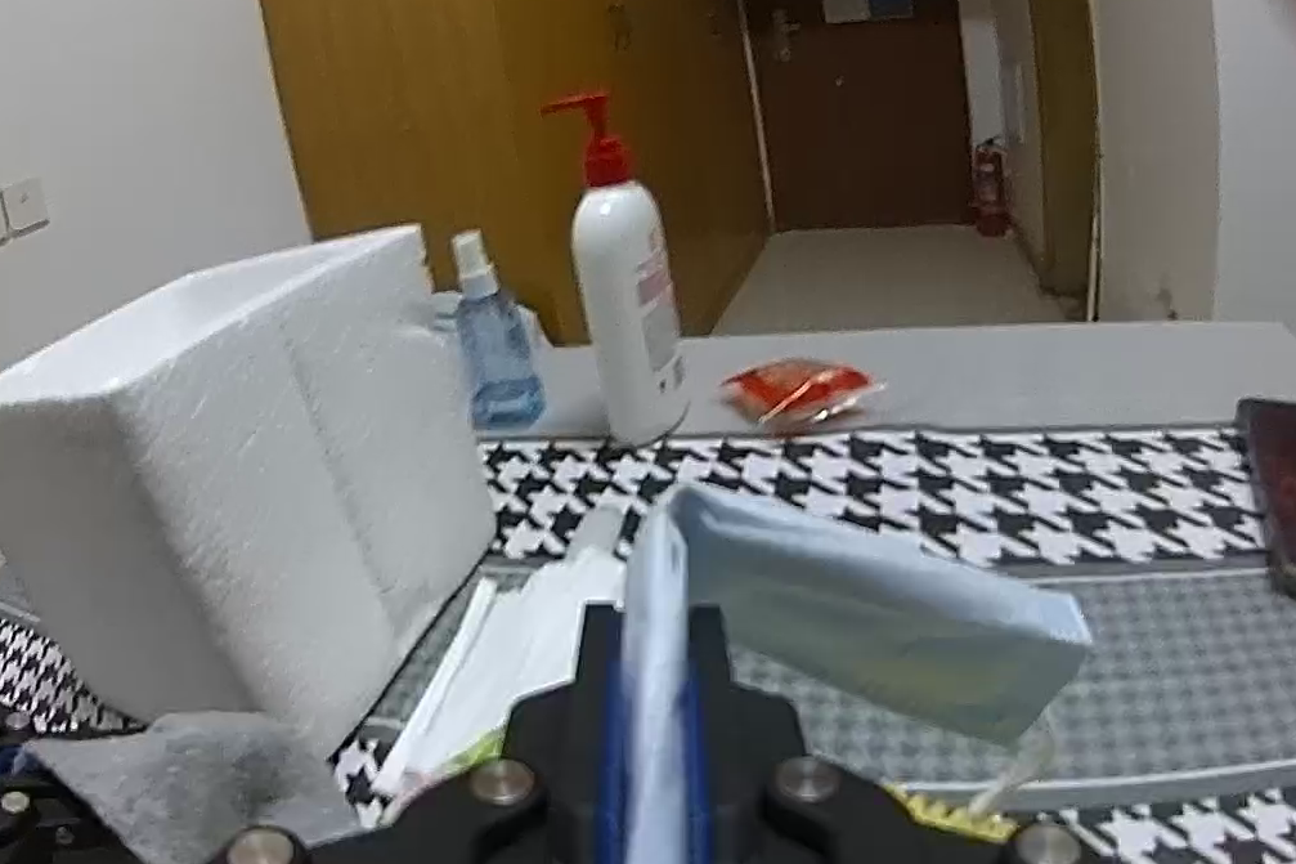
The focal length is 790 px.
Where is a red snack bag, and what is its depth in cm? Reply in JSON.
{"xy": [793, 393], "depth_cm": 43.5}
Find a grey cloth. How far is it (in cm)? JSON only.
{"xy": [200, 777], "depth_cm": 14.5}
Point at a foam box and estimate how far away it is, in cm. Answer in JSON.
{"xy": [236, 492], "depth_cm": 22.7}
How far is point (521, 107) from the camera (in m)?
1.47
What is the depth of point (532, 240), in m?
1.55
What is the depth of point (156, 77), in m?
1.21
